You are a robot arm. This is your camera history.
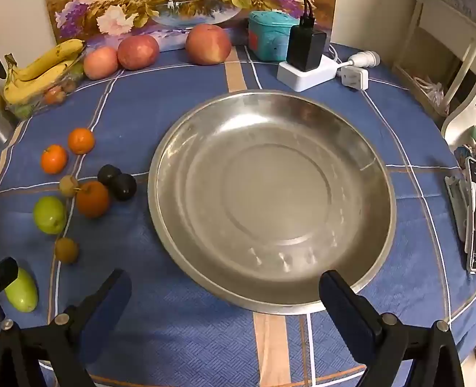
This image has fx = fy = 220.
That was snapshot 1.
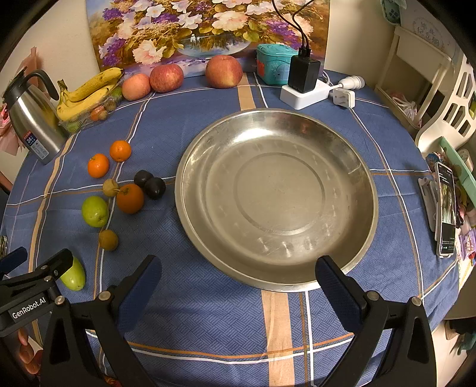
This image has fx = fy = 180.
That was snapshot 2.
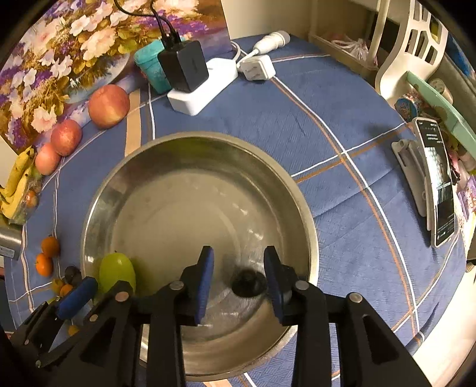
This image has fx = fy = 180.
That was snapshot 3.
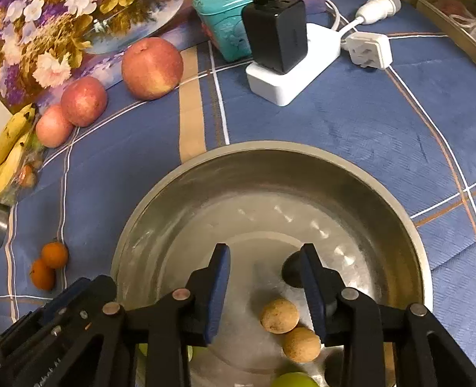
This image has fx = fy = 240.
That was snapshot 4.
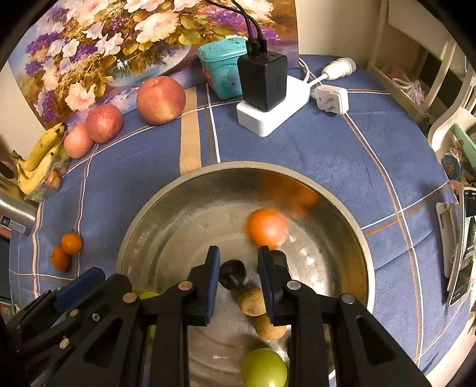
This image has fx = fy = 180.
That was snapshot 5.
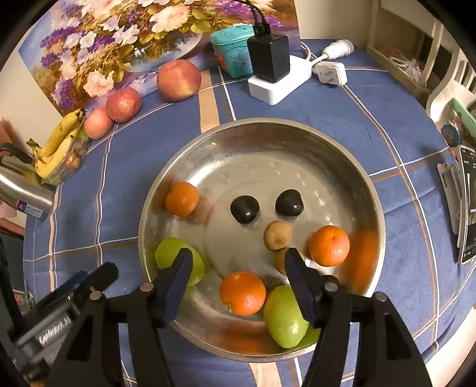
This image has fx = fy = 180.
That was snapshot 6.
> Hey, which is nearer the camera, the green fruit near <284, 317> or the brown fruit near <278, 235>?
The green fruit
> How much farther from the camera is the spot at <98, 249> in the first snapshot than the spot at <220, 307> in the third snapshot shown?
3.1 centimeters
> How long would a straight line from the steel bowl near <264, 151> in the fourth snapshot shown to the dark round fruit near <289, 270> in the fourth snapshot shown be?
8.7 centimeters
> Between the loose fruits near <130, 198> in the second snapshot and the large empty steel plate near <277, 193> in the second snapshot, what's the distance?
17.3 centimeters
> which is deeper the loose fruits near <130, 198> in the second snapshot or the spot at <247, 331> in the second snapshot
The loose fruits near <130, 198> in the second snapshot
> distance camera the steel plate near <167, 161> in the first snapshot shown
19.7 centimeters
